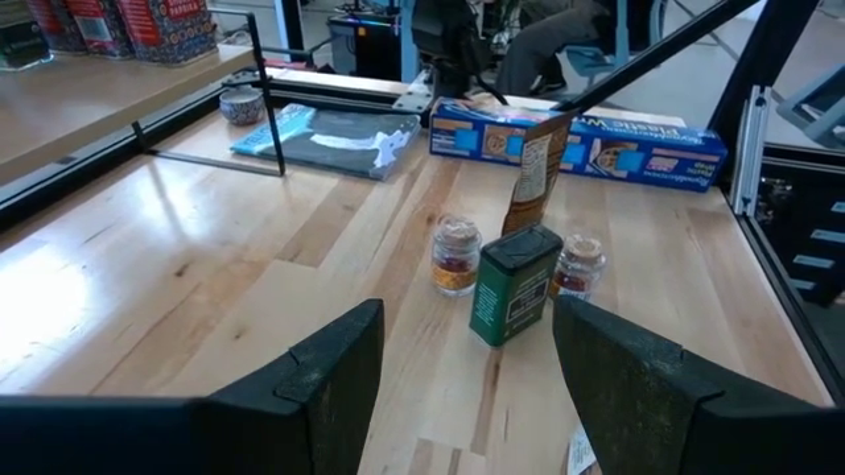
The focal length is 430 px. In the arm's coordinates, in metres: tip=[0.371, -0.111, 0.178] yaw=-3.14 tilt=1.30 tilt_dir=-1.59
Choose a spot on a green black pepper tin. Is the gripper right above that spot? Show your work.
Green black pepper tin: at (515, 286)
Where the gripper would land: below the image
Offset right in the image ≈ 0.056 m
Offset up in the image ≈ 0.140 m
Image right, in the arm's axes = (cos(yaw), sin(yaw)) = (cos(-3.14), sin(-3.14)) = (-1.000, -0.002)
Image up, in the arm's axes = (-sin(yaw), cos(yaw)) = (0.002, -1.000)
Move = offset right · image right + offset up · image up = 0.056 · (-1.000, -0.002) + 0.140 · (0.002, -1.000) = (-0.056, -0.140) m
Goal = tip + move = (0.371, -0.111) + (-0.056, -0.140) = (0.315, -0.251) m
Length of the move = √((-0.056)² + (-0.140)²) = 0.151 m
Lined up (within 0.02 m)? 0.151 ≥ 0.02, so no
